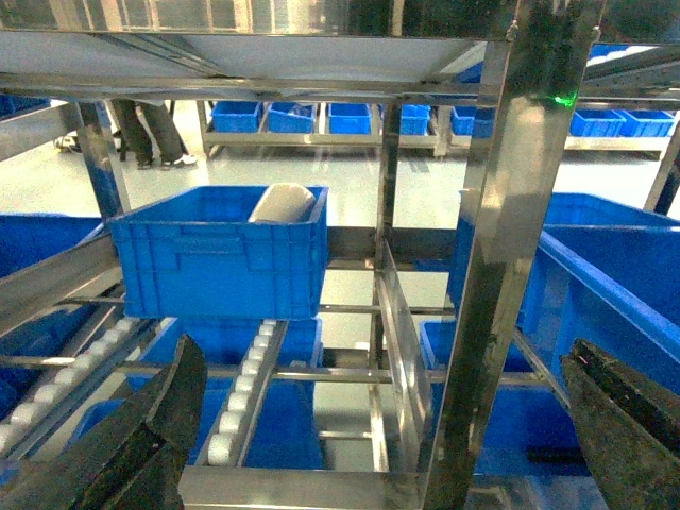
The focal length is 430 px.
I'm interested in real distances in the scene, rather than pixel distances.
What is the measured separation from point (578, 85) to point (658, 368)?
28.3 cm

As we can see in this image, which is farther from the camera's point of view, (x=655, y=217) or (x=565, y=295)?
(x=655, y=217)

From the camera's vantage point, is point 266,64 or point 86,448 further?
point 266,64

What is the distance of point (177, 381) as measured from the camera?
0.286 ft

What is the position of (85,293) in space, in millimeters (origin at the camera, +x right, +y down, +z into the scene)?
(-565, 64, 915)

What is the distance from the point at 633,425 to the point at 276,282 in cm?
62.0

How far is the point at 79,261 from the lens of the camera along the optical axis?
3.001 feet

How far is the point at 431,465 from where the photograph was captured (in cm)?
34.8

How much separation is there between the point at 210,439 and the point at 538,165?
41.8 cm

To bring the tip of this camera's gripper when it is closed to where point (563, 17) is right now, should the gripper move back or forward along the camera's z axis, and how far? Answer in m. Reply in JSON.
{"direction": "forward", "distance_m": 0.088}

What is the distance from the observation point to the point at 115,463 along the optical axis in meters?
0.07

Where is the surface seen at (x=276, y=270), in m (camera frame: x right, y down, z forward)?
(-0.112, 0.010, 0.666)

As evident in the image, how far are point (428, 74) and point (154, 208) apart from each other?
61.3 cm

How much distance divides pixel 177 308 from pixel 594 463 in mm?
684

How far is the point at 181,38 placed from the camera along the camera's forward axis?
251 millimetres

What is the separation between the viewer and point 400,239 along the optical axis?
3.561ft

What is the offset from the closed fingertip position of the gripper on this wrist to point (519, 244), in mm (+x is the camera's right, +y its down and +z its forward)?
(89, -34, 144)

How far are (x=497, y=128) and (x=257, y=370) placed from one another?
0.47m

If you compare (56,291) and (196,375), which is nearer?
(196,375)

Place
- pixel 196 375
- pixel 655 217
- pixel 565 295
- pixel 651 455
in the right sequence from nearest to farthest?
1. pixel 651 455
2. pixel 196 375
3. pixel 565 295
4. pixel 655 217

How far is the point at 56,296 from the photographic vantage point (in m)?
0.83

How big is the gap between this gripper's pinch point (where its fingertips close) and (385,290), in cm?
81.2

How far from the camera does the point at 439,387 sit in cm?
32.4

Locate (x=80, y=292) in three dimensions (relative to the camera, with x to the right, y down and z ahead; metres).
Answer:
(-0.568, 0.061, 0.901)

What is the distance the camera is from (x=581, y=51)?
0.643 feet

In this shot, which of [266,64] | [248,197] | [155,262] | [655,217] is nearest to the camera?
[266,64]

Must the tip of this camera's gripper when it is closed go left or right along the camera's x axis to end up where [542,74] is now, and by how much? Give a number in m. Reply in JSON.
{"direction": "right", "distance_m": 0.083}
